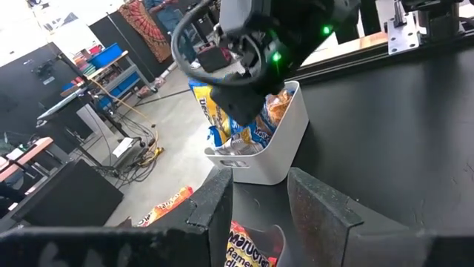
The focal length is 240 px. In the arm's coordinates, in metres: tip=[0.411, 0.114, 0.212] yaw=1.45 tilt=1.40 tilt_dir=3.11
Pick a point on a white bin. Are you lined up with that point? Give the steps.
White bin: at (267, 164)
Where the gripper would land, going straight down: below the image
Error right in the image ≈ -0.040 m
Error up in the image ≈ 0.206 m
Image right, in the arm's axes = (cos(yaw), sin(yaw)) = (cos(1.45), sin(1.45)) = (0.121, 0.993)
Image up, in the arm's axes = (-sin(yaw), cos(yaw)) = (-0.993, 0.121)
Move = error right * image right + error up * image up = -0.040 * (0.121, 0.993) + 0.206 * (-0.993, 0.121) = (-0.209, -0.015) m
Target = tip + move = (0.411, 0.114) + (-0.209, -0.015) = (0.202, 0.099) m
Length of the move = sqrt((-0.209)^2 + (-0.015)^2) = 0.210 m
Lined up (within 0.02 m)? 0.210 >= 0.02, so no
